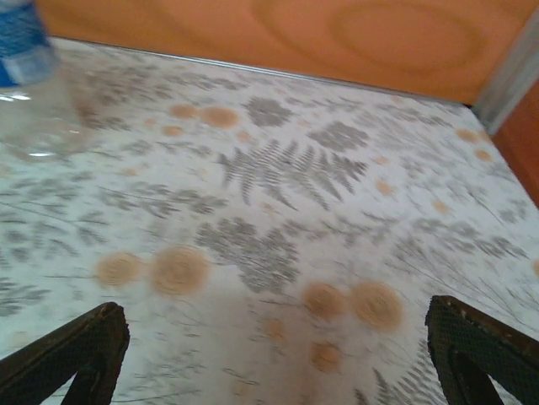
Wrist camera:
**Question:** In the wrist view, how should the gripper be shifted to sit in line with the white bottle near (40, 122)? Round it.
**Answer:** Jog 20 centimetres left and 1 centimetre up.

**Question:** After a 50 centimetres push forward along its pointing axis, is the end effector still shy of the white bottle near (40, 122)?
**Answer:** no

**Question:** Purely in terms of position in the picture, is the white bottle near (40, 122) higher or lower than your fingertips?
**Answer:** In the picture, the white bottle near (40, 122) appears higher than the fingertips.

